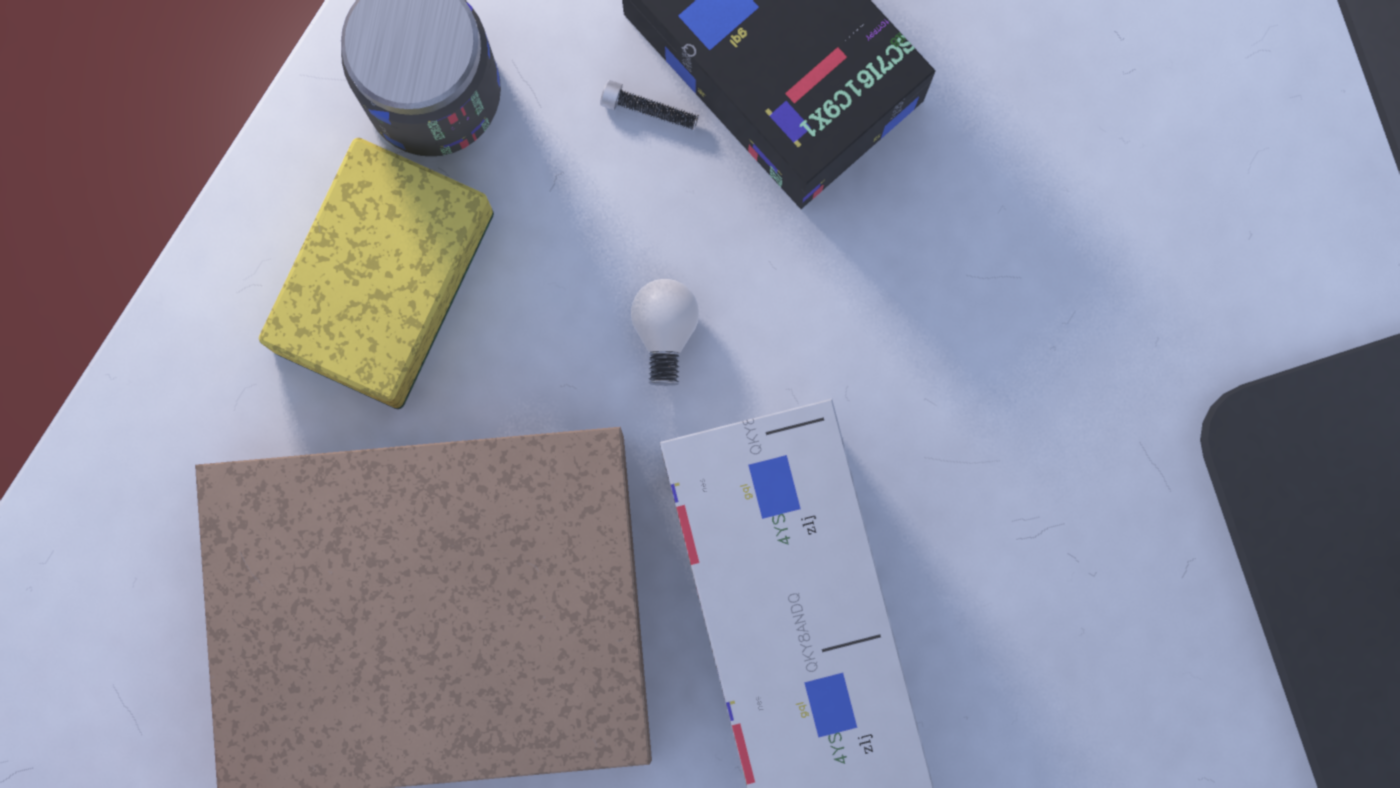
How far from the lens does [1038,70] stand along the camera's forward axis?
1142 mm

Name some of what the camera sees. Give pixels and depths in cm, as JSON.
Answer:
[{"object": "bulb", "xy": [664, 325], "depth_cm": 110.1}, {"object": "jar", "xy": [421, 72], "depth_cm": 104.6}]

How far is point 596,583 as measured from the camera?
1067 millimetres

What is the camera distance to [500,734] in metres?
1.06

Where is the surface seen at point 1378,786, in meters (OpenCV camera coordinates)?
(0.296, 0.171, 1.098)

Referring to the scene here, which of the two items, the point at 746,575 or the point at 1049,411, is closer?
the point at 746,575

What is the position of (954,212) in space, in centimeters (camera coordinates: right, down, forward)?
(11.5, -8.2, 113.5)

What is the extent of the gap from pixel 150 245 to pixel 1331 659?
109.6 centimetres

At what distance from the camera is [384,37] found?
104.7 centimetres

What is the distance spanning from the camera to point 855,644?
104.3 centimetres

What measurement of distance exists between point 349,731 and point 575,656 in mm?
100

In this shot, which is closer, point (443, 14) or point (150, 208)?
point (443, 14)

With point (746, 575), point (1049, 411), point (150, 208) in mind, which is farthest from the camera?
point (150, 208)

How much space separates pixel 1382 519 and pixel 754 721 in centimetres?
29.9

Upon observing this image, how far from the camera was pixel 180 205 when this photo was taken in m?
1.92

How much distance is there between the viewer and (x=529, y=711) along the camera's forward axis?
1.06m

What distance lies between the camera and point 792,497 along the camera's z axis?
1.05 metres

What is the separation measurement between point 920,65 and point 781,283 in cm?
12.0
